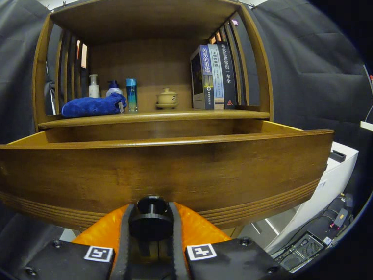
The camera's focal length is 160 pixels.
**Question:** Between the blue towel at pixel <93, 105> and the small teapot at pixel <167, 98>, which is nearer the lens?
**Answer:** The blue towel.

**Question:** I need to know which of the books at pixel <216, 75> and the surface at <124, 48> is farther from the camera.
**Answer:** The surface at <124, 48>.

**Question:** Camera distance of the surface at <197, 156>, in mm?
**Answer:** ~147 millimeters.

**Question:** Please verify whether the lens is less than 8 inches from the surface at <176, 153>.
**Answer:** Yep.

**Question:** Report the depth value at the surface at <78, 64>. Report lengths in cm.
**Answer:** ~44.6 centimeters.

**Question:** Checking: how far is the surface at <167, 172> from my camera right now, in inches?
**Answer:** ~5.7 inches.

